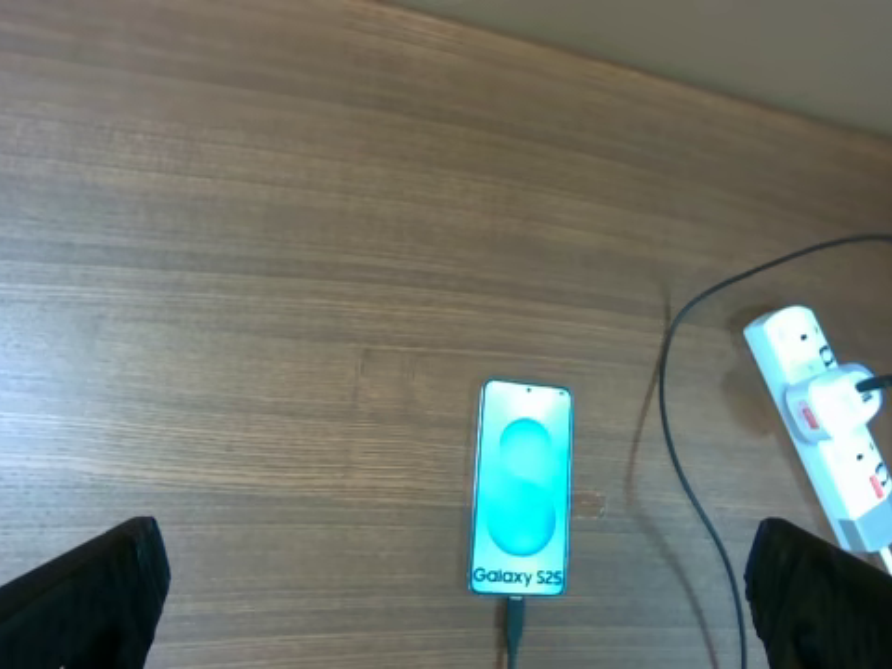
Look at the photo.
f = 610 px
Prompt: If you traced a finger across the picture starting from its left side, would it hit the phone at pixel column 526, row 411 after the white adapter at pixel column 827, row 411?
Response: No

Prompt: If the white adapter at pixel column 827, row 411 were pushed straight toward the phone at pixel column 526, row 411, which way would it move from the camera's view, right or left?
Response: Left

